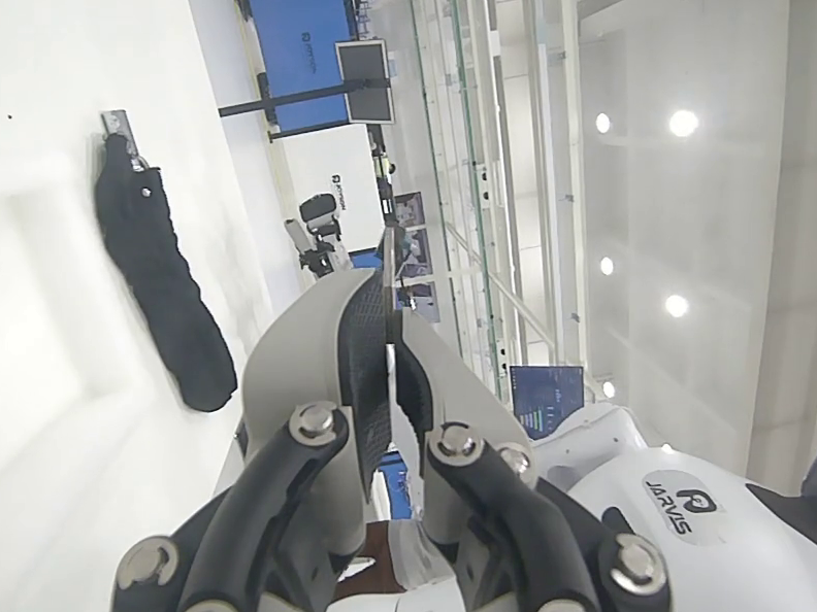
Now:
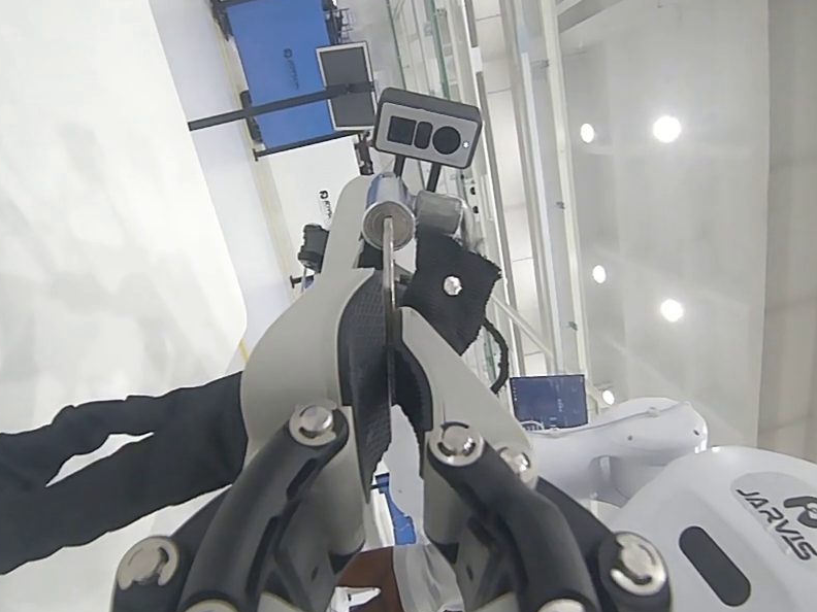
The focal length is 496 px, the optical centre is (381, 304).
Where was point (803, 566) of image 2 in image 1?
[679, 539]
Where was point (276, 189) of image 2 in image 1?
[289, 170]
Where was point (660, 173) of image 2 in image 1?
[672, 170]
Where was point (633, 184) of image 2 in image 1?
[644, 180]
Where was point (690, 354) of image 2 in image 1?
[690, 350]
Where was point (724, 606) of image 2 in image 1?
hidden
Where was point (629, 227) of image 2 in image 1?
[638, 221]
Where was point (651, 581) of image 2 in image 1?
on the gripper
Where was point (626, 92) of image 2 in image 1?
[642, 87]
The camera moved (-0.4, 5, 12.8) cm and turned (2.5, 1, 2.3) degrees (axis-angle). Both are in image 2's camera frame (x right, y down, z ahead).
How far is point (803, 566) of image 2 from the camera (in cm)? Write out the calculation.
Same point in image 1: (679, 539)
Lens distortion: too large to triangulate
Depth by eye ≈ 30.0 cm
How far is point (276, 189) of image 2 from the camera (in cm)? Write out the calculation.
Same point in image 1: (289, 170)
Lens distortion: small
Corrected for the turn = (289, 170) rotated by (-2.5, -1, -2.3) degrees = (276, 196)
Shift in y = 196 − 189 = 7 px, too small to triangulate
Depth by eye ≈ 469.9 cm
